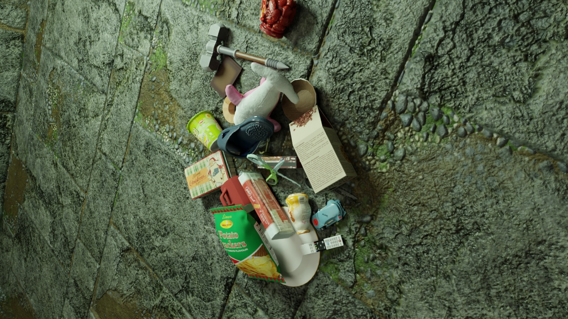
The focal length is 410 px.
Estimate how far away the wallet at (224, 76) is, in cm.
129.2
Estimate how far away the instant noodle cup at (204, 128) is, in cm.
130.2
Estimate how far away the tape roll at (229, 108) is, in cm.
125.9
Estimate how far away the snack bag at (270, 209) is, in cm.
114.7
